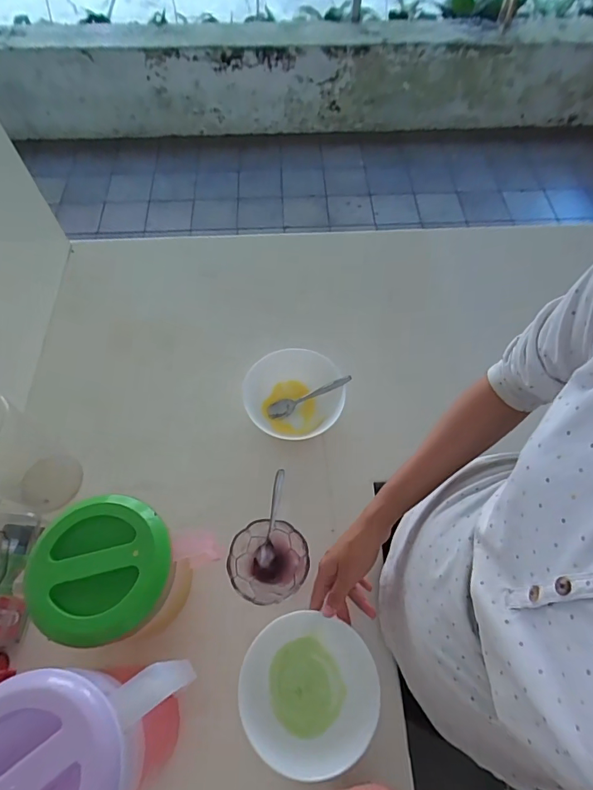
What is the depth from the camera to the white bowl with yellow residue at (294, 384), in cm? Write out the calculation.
Edge pixels: (242, 393), (346, 393)
Physical size across the view ≈ 15.4 cm
Size in the image = 346 - 242 = 104 px
Focal length ≈ 440 px
Distance from the camera = focal length × physical size / size in the image = 440 × 15.4 / 104 = 65.2 cm
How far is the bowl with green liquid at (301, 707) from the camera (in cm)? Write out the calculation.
Edge pixels: (309, 610), (309, 782)
Physical size across the view ≈ 18.6 cm
Size in the image = 782 - 610 = 172 px
Distance from the camera = focal length × physical size / size in the image = 440 × 18.6 / 172 = 47.6 cm
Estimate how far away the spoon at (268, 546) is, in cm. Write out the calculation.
Edge pixels: (284, 471), (262, 569)
Physical size across the view ≈ 12.6 cm
Size in the image = √((284 - 262)² + (569 - 471)²) = 100 px
Distance from the camera = focal length × physical size / size in the image = 440 × 12.6 / 100 = 55.4 cm
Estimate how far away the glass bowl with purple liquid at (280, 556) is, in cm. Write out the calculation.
Edge pixels: (267, 518), (267, 605)
Physical size across the view ≈ 10.7 cm
Size in the image = 605 - 518 = 87 px
Distance from the camera = focal length × physical size / size in the image = 440 × 10.7 / 87 = 54.1 cm
